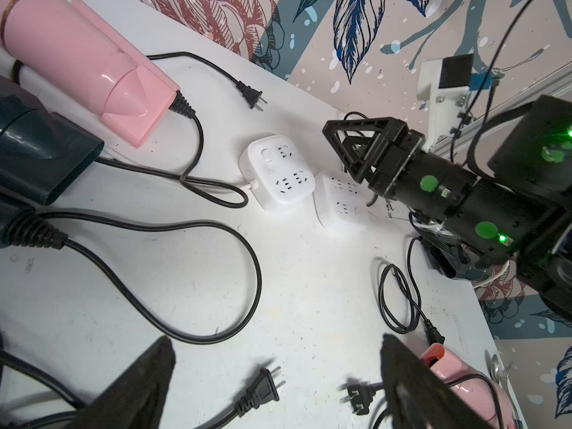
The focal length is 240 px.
The estimated depth of the spot at (462, 358) from the camera is 481 millimetres.
The spot at (236, 205) appears at a camera distance of 297 millimetres.
From where the picture was taken, the spot at (236, 255) is about 279 millimetres away.
